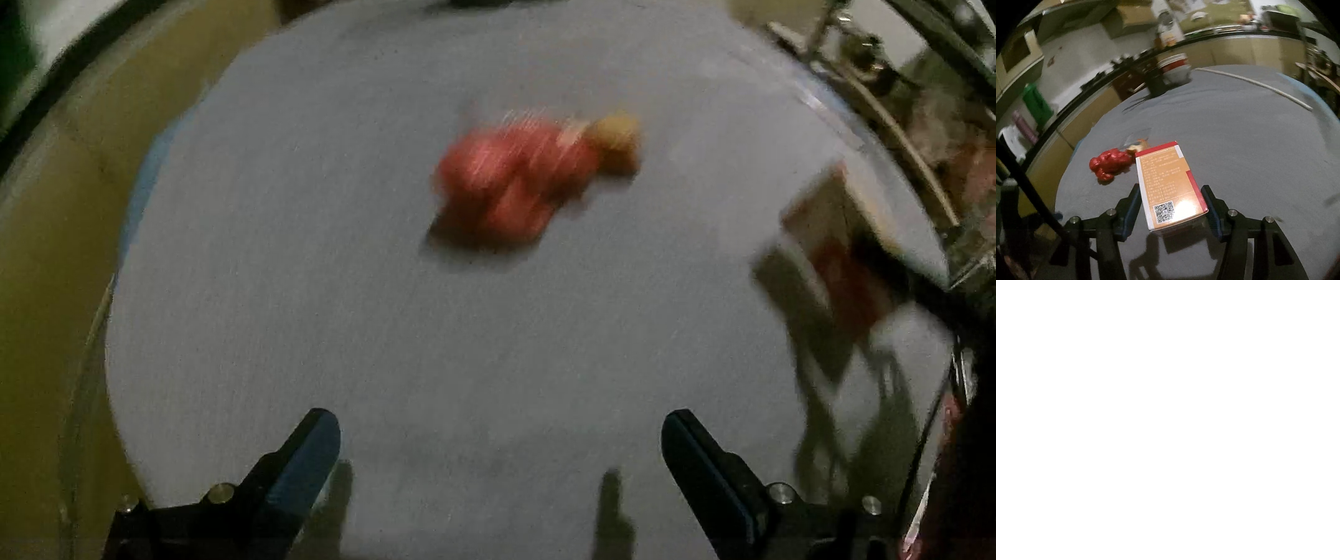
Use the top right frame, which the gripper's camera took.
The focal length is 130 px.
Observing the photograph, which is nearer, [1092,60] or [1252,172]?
[1252,172]

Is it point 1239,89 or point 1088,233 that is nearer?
point 1088,233

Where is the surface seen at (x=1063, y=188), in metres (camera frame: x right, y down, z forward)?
(-0.330, 0.111, 0.295)

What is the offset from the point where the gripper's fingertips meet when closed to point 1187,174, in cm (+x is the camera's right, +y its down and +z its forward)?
(1.3, -1.7, -2.1)

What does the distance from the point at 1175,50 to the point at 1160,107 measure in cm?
131.5

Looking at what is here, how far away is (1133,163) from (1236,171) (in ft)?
0.57

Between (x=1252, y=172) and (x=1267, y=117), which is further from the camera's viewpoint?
(x=1267, y=117)

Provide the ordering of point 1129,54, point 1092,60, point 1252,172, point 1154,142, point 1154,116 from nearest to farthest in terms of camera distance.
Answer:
point 1252,172
point 1154,142
point 1154,116
point 1092,60
point 1129,54

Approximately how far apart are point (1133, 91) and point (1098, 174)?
2.483 ft

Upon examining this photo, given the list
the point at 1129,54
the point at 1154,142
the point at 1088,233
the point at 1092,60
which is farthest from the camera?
the point at 1129,54

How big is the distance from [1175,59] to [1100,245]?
0.50 meters

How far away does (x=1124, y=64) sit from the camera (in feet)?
1.30

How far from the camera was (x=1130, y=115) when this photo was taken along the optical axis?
0.42m

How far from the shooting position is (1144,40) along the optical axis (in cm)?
148.4

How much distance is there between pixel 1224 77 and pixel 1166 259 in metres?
0.49

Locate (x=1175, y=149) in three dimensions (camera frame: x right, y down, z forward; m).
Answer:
(0.005, -0.002, 0.130)

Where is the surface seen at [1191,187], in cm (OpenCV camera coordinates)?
(1.6, 2.8, 10.0)

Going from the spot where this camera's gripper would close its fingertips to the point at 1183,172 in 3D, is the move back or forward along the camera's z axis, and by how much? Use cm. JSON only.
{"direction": "back", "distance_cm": 1.9}

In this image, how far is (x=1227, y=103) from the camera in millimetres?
255

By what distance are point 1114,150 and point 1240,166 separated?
213 millimetres

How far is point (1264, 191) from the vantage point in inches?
4.54

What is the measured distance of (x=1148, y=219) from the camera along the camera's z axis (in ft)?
0.28

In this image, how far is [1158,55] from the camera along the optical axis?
103.1 centimetres

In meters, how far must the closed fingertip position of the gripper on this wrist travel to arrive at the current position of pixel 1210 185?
0.05

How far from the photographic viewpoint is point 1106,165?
22.3cm

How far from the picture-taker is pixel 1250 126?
18.7cm

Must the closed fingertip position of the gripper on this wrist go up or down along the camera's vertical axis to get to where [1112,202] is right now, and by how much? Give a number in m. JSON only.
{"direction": "down", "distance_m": 0.047}
